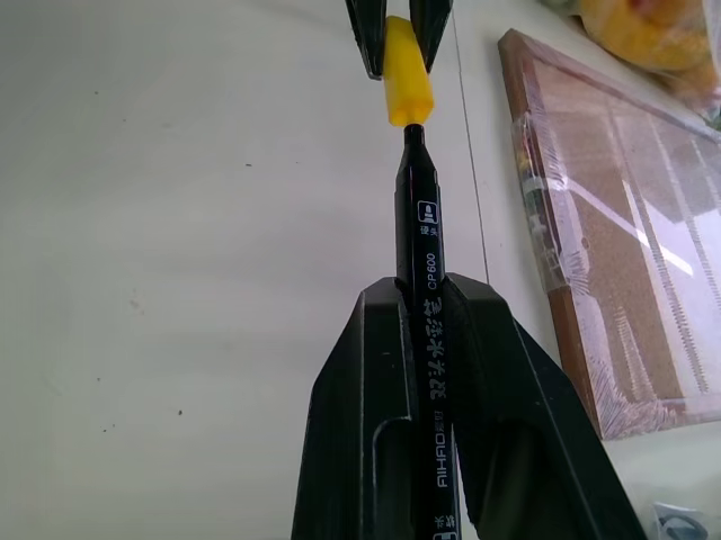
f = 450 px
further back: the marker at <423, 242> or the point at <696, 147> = the point at <696, 147>
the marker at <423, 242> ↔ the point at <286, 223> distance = 12.1 cm
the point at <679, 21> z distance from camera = 39.3 cm
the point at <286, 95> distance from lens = 23.3 cm
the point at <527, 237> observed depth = 29.6 cm
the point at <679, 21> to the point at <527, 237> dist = 28.2 cm
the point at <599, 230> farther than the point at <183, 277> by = 14.1 cm
